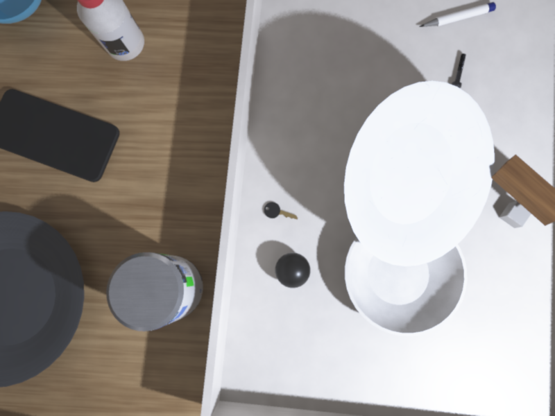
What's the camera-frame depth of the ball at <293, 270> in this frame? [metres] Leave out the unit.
0.508
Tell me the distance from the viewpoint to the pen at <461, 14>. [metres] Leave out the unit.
0.575
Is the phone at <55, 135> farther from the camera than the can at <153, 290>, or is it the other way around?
phone
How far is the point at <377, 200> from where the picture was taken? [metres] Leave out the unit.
0.475
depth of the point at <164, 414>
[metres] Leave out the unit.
0.532
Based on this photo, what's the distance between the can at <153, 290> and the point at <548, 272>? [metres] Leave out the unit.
0.440
